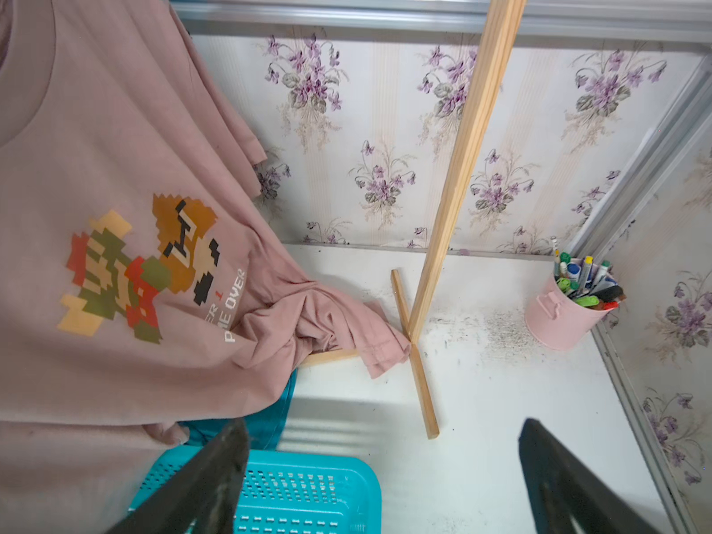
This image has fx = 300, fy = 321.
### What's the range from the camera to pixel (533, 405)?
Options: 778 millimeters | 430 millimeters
430 millimeters

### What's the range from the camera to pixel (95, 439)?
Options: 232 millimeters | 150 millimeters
232 millimeters

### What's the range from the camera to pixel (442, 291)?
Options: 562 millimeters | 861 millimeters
562 millimeters

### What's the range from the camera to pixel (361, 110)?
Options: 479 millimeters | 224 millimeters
479 millimeters

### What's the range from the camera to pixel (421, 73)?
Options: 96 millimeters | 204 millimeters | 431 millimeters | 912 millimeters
431 millimeters

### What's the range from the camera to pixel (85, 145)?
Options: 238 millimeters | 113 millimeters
238 millimeters

